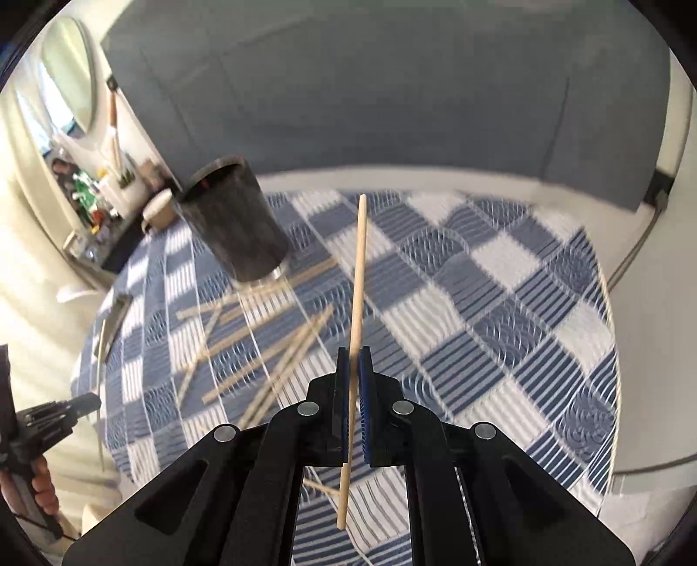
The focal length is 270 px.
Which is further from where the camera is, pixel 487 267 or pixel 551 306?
pixel 487 267

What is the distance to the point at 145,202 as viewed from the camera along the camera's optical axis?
590mm

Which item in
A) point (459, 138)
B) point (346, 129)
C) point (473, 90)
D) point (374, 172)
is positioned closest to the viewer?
point (473, 90)

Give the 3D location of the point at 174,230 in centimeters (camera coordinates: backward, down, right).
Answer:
(-54.8, -14.7, -42.7)

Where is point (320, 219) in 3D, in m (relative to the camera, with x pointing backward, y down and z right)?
(-0.426, -0.114, -0.044)

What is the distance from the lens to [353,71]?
12.19 inches

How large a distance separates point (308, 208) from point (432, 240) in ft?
0.73

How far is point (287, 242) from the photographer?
1.232 feet

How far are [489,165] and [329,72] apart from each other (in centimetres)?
30.6

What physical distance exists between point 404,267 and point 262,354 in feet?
0.68

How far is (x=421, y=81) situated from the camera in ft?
0.97

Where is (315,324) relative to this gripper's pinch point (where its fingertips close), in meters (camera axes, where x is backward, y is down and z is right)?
(-0.187, 0.004, -0.040)

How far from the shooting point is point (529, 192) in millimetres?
372

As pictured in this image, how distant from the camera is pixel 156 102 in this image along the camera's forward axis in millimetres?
401

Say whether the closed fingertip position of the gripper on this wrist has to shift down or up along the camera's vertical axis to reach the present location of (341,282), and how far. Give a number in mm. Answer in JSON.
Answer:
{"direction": "up", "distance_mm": 45}

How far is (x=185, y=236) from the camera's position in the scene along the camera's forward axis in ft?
1.69

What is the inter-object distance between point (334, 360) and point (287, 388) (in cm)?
6.1

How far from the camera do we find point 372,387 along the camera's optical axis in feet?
0.28

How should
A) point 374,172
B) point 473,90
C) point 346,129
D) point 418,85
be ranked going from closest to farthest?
1. point 473,90
2. point 418,85
3. point 346,129
4. point 374,172

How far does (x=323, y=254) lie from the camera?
1.243 ft

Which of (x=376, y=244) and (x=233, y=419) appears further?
(x=376, y=244)

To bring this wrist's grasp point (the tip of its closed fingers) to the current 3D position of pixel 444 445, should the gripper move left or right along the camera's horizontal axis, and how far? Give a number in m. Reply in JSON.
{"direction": "right", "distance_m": 0.023}

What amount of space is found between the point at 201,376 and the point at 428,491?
0.35m

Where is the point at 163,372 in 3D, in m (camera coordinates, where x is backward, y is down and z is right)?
(-0.322, 0.126, -0.279)

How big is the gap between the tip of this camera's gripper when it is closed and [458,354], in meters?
0.17

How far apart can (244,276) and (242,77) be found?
372 mm

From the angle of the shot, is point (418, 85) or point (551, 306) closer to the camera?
point (551, 306)
